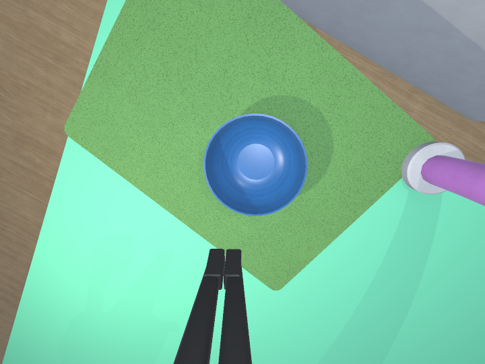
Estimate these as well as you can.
[request] how much to nudge the hand left or right for the bowl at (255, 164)
Measure in mm. Roughly is fine.
[reply] right: 30
[request] Estimate how much forward motion is left before the fingertips draw level with the bowl. Measure in mm. Roughly is fine. Just the number.
[reply] 299
